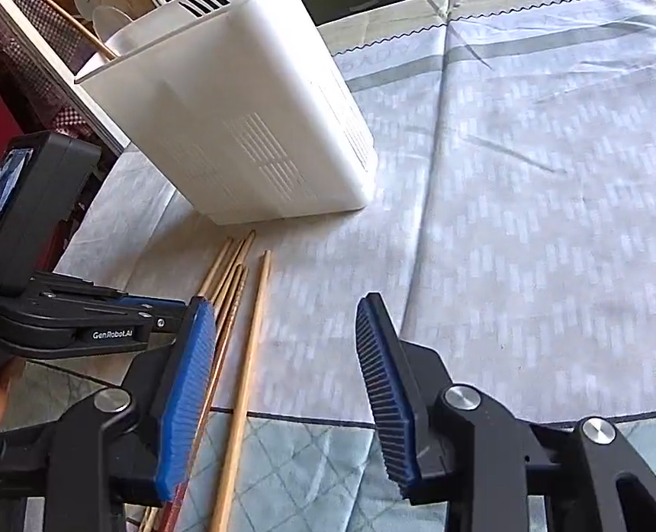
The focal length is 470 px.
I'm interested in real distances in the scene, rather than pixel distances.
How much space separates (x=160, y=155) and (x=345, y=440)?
0.702ft

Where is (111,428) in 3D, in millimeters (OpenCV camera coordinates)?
(-37, 30, 74)

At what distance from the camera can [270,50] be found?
20.8 centimetres

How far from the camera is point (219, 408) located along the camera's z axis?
26.5 centimetres

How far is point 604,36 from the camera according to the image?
290 mm

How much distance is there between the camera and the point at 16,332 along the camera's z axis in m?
0.170

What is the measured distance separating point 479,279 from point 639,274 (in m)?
0.087

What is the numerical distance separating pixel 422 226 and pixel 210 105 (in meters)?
0.142

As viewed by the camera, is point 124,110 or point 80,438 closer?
point 80,438

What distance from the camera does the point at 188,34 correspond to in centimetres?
20.1

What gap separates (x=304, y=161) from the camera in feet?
0.896

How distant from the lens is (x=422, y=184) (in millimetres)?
296

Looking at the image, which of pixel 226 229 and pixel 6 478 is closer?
pixel 6 478

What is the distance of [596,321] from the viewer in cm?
20.0

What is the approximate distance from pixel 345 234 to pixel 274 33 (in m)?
0.136

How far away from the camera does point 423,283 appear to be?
0.837 ft

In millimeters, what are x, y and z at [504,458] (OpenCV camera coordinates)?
(30, 33, 71)

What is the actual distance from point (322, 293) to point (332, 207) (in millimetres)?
61

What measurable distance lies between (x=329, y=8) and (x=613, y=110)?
1.687 meters

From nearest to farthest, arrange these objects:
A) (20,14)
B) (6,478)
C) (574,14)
(6,478)
(574,14)
(20,14)

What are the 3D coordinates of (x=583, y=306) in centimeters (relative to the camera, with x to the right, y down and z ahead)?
(12.5, 2.4, 20.7)

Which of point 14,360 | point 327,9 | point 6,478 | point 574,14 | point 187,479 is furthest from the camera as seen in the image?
point 327,9
